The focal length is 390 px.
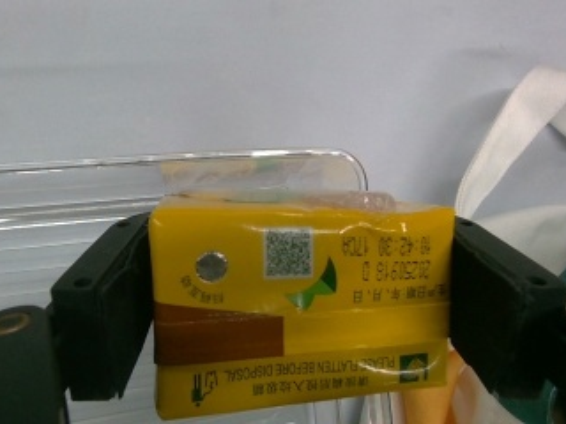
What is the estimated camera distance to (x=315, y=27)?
0.698 feet

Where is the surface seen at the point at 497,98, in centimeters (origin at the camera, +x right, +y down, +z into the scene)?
(13.2, -7.0, 24.6)

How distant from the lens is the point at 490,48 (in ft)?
0.809

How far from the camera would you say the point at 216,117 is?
0.194 m

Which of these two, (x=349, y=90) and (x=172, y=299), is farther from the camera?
(x=349, y=90)

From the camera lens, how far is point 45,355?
0.056 meters

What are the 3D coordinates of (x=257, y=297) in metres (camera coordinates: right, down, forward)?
(-0.005, 0.017, 0.076)

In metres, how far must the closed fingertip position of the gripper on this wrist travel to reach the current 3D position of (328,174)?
0.104

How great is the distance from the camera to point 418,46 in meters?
0.231

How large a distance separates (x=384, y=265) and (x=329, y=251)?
0.012 metres

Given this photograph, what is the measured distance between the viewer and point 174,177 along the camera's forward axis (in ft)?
0.610

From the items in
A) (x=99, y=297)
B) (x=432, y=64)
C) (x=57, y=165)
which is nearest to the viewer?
(x=99, y=297)

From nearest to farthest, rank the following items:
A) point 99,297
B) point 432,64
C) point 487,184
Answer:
point 99,297, point 487,184, point 432,64

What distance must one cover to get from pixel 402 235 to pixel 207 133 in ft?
0.446

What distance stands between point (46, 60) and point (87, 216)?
0.249 ft

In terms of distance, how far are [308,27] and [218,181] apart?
99mm

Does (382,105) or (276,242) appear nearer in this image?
(276,242)

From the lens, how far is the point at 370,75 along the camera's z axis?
0.726 feet

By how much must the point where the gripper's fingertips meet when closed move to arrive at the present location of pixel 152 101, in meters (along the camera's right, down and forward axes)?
(-0.065, -0.062, 0.071)

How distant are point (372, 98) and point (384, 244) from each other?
0.528 feet

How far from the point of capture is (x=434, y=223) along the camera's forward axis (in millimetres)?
82

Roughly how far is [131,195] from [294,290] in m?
0.129

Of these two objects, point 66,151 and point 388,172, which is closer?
point 66,151

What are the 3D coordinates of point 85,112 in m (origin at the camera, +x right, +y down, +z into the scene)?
(-0.094, -0.048, 0.176)

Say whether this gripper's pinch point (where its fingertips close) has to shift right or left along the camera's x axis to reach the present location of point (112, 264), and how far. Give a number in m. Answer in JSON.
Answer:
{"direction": "left", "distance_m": 0.034}

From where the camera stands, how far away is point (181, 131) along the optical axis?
18.9 cm

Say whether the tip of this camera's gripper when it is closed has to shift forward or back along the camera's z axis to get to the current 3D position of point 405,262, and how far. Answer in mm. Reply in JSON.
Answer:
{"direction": "back", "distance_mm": 33}
